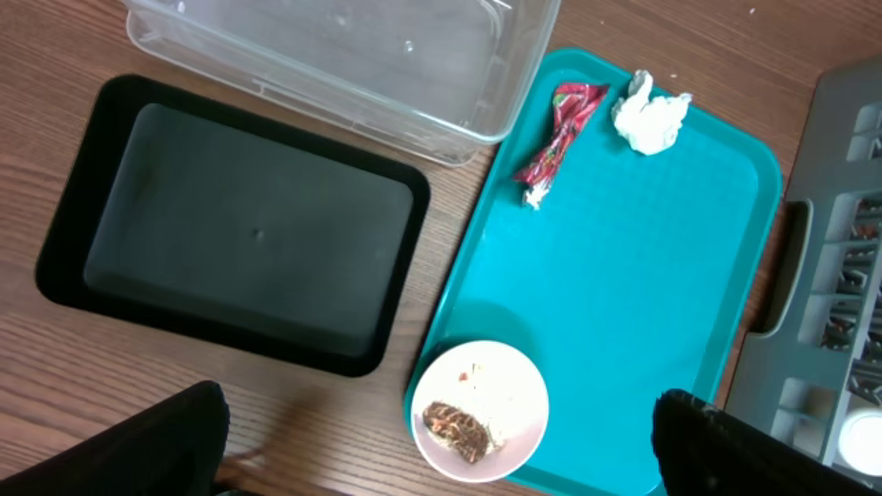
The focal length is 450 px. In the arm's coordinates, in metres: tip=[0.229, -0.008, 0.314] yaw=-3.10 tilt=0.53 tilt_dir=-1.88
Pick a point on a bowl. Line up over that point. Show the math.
Bowl: at (483, 378)
Where the gripper would land: (371, 297)
Error right in the picture ~ 0.102 m
Error up in the picture ~ -0.073 m
Picture right, in the arm's axes = (cos(yaw), sin(yaw)) = (cos(-3.10), sin(-3.10)) = (-0.999, -0.042)
Picture up, in the arm's axes = (-sin(yaw), cos(yaw)) = (0.042, -0.999)
Move = error right * picture right + error up * picture up = 0.102 * (-0.999, -0.042) + (-0.073) * (0.042, -0.999) = (-0.105, 0.069) m
New position = tip + move = (0.229, -0.008) + (-0.105, 0.069) = (0.124, 0.061) m
Distance to move = sqrt((-0.105)**2 + 0.069**2) = 0.126 m
Lined up before the move (within 0.02 m)? 0.126 >= 0.02, so no
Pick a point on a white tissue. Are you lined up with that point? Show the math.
White tissue: at (648, 121)
Where the gripper would land: (371, 297)
Error right in the picture ~ 0.259 m
Error up in the picture ~ 0.170 m
Picture right, in the arm's axes = (cos(yaw), sin(yaw)) = (cos(-3.10), sin(-3.10)) = (-0.999, -0.042)
Picture up, in the arm's axes = (-sin(yaw), cos(yaw)) = (0.042, -0.999)
Move = error right * picture right + error up * picture up = 0.259 * (-0.999, -0.042) + 0.170 * (0.042, -0.999) = (-0.252, -0.181) m
New position = tip + move = (0.229, -0.008) + (-0.252, -0.181) = (-0.023, -0.189) m
Distance to move = sqrt((-0.252)**2 + (-0.181)**2) = 0.310 m
Lined up (within 0.02 m)? 0.310 >= 0.02, so no
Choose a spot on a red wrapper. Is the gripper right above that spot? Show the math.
Red wrapper: at (576, 101)
Where the gripper would land: (371, 297)
Error right in the picture ~ 0.188 m
Error up in the picture ~ 0.187 m
Picture right, in the arm's axes = (cos(yaw), sin(yaw)) = (cos(-3.10), sin(-3.10)) = (-0.999, -0.042)
Picture up, in the arm's axes = (-sin(yaw), cos(yaw)) = (0.042, -0.999)
Move = error right * picture right + error up * picture up = 0.188 * (-0.999, -0.042) + 0.187 * (0.042, -0.999) = (-0.180, -0.195) m
New position = tip + move = (0.229, -0.008) + (-0.180, -0.195) = (0.049, -0.203) m
Distance to move = sqrt((-0.180)**2 + (-0.195)**2) = 0.265 m
Lined up (within 0.02 m)? 0.265 >= 0.02, so no
